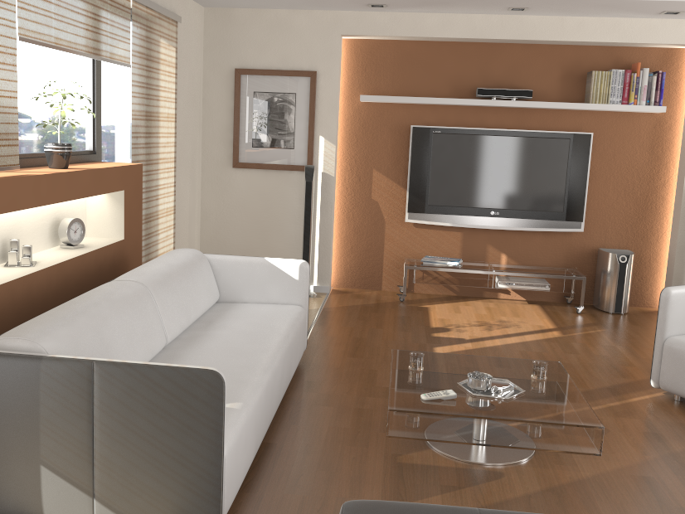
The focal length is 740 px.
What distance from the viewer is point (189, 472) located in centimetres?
252

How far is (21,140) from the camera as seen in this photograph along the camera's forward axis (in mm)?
3985

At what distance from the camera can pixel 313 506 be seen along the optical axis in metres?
2.92

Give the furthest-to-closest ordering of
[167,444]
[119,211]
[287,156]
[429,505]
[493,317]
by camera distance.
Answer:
[287,156], [493,317], [119,211], [167,444], [429,505]

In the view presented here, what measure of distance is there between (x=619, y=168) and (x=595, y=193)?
297 millimetres

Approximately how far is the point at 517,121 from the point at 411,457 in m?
4.07

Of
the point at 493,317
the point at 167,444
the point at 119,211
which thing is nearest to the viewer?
the point at 167,444

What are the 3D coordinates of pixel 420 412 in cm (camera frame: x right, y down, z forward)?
(33, 66, 316)

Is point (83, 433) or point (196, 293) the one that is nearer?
point (83, 433)

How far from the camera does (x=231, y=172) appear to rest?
6684mm

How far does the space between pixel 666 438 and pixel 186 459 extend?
8.30 ft

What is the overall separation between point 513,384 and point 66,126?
306 cm

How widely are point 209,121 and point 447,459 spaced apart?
13.9 ft

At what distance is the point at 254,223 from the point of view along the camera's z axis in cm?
674

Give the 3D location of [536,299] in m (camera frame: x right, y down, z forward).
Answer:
(1.80, 0.40, 6.89)

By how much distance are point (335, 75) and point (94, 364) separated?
450cm

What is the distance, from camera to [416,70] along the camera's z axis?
6.64 meters

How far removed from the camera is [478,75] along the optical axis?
21.7 feet

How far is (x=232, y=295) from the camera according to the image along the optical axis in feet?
15.3

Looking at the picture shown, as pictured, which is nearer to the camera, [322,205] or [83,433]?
[83,433]

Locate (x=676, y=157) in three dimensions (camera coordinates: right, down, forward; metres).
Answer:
(2.95, -0.88, 6.58)

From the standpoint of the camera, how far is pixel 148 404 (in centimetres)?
250
